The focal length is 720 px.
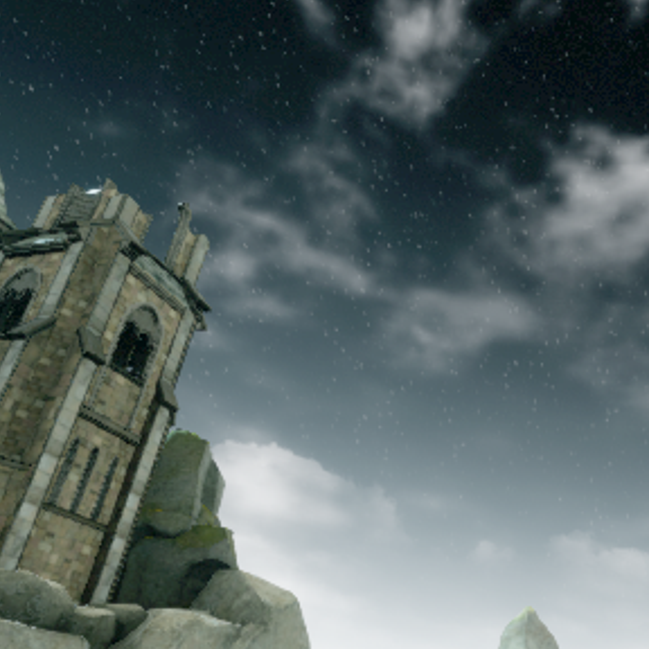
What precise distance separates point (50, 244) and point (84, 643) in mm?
15085

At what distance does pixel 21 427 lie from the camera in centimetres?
2636

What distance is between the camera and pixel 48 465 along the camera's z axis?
84.4ft

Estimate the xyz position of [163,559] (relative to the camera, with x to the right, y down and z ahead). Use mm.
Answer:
(-6302, 9765, 30225)

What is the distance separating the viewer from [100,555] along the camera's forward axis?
90.6ft

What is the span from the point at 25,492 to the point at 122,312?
7827 mm

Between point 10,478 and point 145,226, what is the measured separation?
1176 centimetres

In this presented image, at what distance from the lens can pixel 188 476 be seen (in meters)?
33.1

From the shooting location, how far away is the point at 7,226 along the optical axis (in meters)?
43.6

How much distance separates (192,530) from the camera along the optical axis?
103ft

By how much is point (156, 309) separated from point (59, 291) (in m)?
3.86

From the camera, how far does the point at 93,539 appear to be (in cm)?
2765

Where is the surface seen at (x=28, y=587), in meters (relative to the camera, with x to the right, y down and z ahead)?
(-8.45, 7.84, 22.33)

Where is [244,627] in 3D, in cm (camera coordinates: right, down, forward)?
(-274, 1121, 2645)

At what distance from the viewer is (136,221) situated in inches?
1253

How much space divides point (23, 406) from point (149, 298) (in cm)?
665

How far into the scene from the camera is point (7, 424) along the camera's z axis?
26202 mm
